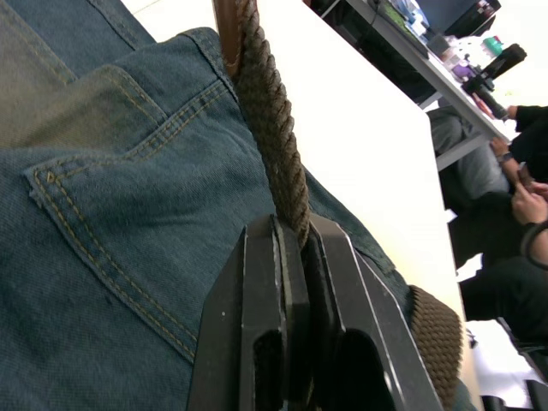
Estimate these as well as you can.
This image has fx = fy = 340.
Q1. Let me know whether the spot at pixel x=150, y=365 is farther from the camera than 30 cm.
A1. no

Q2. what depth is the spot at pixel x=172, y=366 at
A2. 14.8 cm

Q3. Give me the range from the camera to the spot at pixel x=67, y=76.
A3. 21.0 cm

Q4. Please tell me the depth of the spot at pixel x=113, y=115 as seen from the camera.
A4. 18.9 cm

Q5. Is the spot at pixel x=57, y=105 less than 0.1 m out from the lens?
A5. no

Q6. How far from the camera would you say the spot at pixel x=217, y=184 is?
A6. 21.2 cm

